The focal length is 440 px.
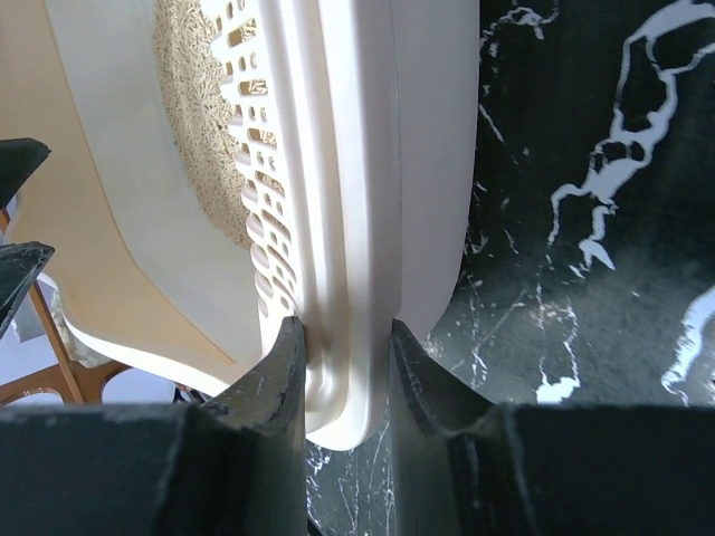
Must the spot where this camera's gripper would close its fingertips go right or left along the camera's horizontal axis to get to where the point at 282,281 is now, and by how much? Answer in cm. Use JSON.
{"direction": "left", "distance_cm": 2.6}

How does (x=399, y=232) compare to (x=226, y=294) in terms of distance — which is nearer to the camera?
(x=399, y=232)

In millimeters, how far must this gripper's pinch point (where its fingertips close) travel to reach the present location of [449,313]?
82

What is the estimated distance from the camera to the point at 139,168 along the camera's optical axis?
0.375m

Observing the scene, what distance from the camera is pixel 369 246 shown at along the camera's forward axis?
120 mm

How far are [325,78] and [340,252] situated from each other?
0.045 meters

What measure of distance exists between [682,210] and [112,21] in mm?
392

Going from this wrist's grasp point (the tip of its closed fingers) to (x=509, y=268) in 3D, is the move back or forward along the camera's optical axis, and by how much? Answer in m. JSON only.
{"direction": "forward", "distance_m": 0.033}

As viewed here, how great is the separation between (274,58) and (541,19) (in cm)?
9.2

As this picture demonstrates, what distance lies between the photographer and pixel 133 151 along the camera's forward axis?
372 millimetres

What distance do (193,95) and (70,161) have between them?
0.136 m

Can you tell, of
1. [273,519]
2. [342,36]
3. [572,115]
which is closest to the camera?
[273,519]

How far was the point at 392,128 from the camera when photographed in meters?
0.111

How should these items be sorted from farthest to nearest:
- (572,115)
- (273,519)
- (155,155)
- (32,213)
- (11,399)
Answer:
(11,399) > (155,155) > (32,213) > (572,115) > (273,519)

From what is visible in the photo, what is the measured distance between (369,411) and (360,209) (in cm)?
6.7

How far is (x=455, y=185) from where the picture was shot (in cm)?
15.8

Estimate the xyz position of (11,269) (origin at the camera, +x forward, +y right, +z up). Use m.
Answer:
(0.238, -0.193, 0.002)

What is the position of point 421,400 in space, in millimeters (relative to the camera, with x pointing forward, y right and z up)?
(81, 11, -24)

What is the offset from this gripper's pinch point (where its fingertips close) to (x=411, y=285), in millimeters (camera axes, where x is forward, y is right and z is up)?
(5, 19, 15)

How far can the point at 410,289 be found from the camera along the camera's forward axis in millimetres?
156

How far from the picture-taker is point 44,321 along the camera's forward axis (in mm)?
578

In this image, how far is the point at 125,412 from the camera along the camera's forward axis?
0.034 meters

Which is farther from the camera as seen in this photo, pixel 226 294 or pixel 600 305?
pixel 226 294

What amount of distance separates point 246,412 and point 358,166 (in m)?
0.066

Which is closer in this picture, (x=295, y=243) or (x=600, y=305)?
(x=295, y=243)

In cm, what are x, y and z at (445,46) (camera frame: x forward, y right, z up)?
(13.1, 2.5, 6.8)

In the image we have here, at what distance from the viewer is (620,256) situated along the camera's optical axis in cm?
14.7
